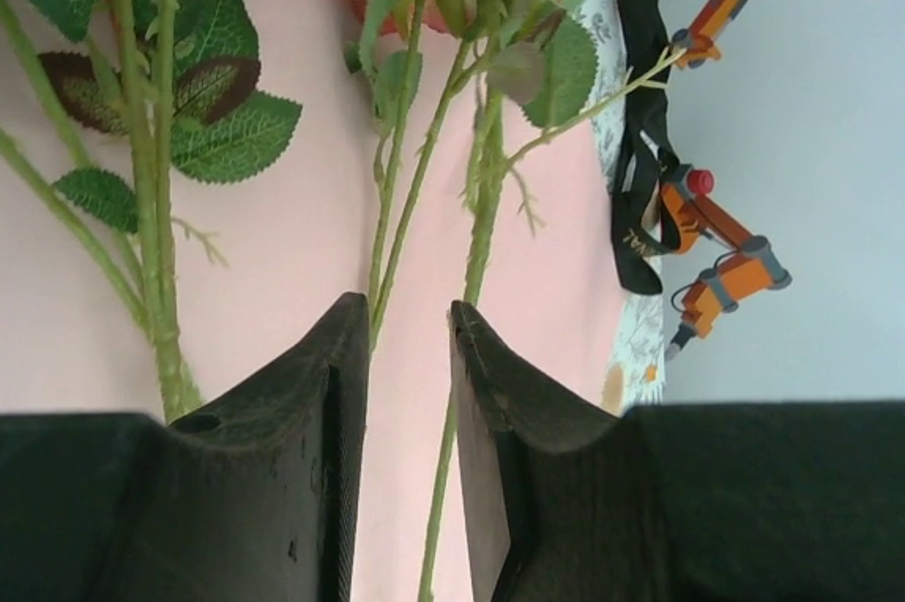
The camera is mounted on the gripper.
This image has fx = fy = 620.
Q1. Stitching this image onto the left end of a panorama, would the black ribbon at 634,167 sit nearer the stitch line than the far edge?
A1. yes

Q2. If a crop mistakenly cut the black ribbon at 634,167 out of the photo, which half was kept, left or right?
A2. left

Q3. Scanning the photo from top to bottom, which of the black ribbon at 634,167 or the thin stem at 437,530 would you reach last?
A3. the thin stem

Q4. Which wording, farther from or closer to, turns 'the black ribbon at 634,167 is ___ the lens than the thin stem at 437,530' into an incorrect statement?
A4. closer to

